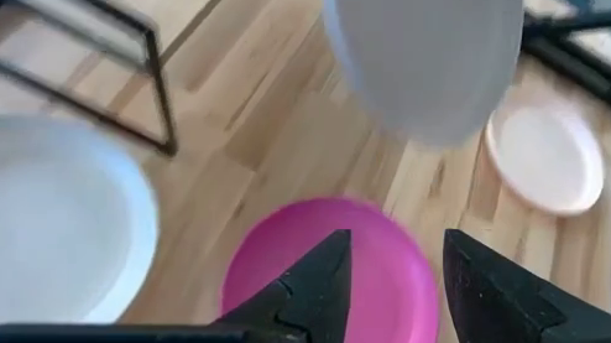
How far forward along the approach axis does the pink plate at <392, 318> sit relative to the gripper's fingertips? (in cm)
around 21.8 cm
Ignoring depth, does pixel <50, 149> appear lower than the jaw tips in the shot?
no
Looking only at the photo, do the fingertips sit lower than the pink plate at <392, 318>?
no
